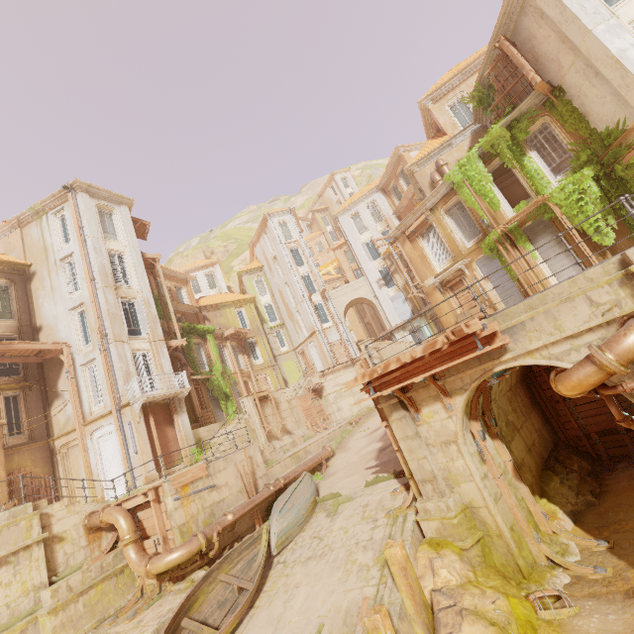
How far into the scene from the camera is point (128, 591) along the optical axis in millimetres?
11609

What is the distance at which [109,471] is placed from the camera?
17.5 metres

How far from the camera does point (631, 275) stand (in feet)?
20.2

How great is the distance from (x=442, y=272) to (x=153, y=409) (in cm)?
2001

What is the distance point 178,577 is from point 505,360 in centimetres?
1281

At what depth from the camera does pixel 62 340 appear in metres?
20.1

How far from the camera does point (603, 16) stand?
479 inches

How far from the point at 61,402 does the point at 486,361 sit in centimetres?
2298

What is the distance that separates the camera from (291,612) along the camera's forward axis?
27.9ft

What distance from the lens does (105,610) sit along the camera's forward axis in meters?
10.9

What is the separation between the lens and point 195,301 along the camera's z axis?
113 ft

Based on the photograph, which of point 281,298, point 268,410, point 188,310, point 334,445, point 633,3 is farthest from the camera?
point 281,298

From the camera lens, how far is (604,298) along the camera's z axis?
6.48 m

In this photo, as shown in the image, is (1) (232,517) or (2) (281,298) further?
(2) (281,298)

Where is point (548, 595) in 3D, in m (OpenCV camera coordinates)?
(5.34, 6.44, 7.32)

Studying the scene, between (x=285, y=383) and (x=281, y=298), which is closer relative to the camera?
(x=285, y=383)

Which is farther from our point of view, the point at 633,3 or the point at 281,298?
the point at 281,298

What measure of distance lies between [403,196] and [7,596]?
37.3 m

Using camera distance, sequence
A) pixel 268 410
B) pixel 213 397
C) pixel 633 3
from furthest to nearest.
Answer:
pixel 213 397 → pixel 268 410 → pixel 633 3

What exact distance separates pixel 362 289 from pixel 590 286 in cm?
3103

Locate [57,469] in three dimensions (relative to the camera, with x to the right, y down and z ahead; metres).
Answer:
(-14.71, 8.63, 18.00)

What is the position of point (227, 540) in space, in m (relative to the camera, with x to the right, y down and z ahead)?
(-3.59, 8.94, 12.69)

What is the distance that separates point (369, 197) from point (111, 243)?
2759cm
